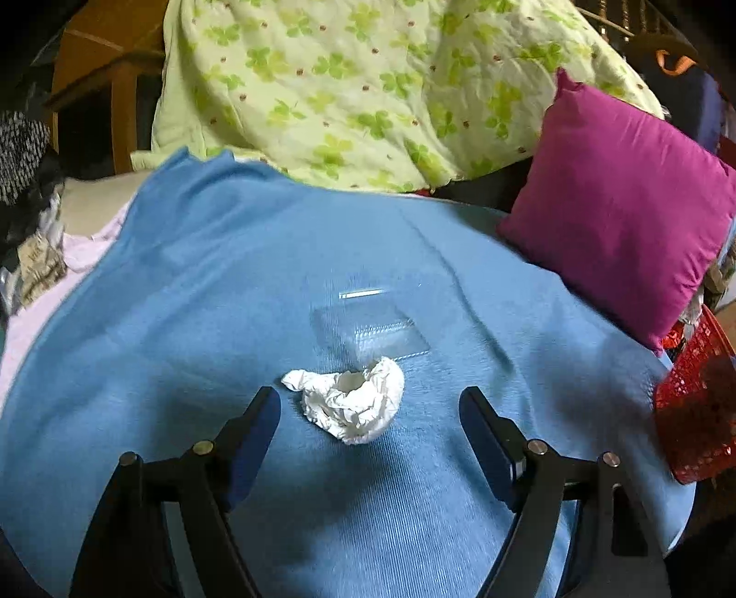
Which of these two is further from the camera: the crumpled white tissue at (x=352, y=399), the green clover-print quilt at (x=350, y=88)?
The green clover-print quilt.
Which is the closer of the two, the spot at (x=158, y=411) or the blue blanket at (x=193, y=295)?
The nearer one is the spot at (x=158, y=411).
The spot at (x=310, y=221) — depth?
Maybe 40.0 cm.
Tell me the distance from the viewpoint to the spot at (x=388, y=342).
23.3 cm.
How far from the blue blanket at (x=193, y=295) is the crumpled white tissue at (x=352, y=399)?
It comes to 20.5 cm.
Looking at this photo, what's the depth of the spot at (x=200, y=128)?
Looks like 57.9 cm.
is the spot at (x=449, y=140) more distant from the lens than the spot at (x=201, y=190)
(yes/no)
Yes
